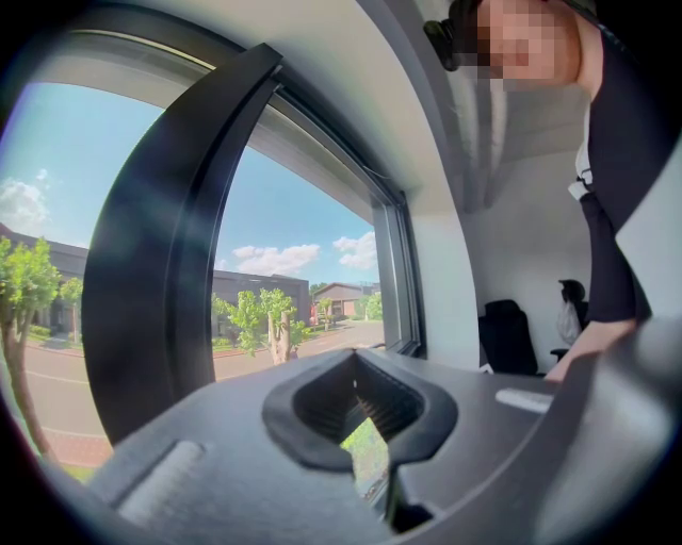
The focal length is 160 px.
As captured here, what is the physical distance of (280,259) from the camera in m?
0.406

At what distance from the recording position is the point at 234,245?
307 mm

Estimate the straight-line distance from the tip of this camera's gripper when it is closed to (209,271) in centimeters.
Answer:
16.2

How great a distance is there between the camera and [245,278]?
325 mm

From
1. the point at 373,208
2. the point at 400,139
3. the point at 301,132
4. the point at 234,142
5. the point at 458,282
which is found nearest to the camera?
the point at 234,142

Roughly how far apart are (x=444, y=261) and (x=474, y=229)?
1069mm

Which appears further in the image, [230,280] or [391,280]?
[391,280]

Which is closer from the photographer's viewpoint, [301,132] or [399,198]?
[301,132]

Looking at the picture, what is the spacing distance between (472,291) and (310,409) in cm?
79.0

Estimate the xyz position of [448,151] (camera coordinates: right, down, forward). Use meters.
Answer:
(0.587, -0.711, 0.712)

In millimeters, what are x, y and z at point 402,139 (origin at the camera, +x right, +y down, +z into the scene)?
(218, -531, 512)

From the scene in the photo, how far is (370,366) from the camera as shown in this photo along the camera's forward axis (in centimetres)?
8.4

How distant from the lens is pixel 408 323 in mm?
736

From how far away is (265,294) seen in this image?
361 millimetres

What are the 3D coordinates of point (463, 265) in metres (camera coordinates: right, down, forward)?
(0.528, -0.035, 0.642)

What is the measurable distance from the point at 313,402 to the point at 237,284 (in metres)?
0.330

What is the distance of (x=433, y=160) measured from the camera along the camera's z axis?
1.951 ft

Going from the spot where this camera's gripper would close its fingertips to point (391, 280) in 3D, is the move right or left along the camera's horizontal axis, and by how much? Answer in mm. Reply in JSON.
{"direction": "right", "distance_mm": 218}

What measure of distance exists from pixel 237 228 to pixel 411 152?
721 mm

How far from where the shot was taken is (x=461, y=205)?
1.265 m

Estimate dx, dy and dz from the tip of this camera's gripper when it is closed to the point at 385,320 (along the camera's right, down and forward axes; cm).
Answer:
(18.3, 19.0, 67.3)

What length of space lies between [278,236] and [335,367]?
399 mm

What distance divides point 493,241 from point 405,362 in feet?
5.843

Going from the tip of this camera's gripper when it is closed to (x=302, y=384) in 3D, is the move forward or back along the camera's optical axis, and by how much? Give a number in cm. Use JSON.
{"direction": "back", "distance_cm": 4.8}

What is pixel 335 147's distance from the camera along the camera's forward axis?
0.438m

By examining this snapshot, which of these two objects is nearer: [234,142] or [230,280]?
[234,142]

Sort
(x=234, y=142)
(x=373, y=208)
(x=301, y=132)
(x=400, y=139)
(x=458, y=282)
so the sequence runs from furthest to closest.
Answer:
(x=373, y=208) → (x=458, y=282) → (x=400, y=139) → (x=301, y=132) → (x=234, y=142)
